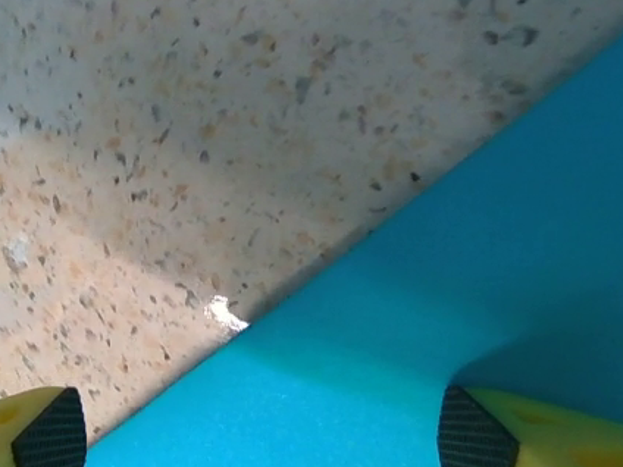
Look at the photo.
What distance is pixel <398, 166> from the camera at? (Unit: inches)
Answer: The depth is 3.6 inches.
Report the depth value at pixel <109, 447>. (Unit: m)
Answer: The depth is 0.132 metres.
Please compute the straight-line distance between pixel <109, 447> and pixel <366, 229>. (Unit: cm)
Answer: Straight line: 8.3 centimetres.
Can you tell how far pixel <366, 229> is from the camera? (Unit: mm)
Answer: Roughly 96 millimetres.
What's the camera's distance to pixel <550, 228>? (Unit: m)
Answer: It's roughly 0.085 metres from the lens.
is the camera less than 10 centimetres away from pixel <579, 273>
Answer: yes
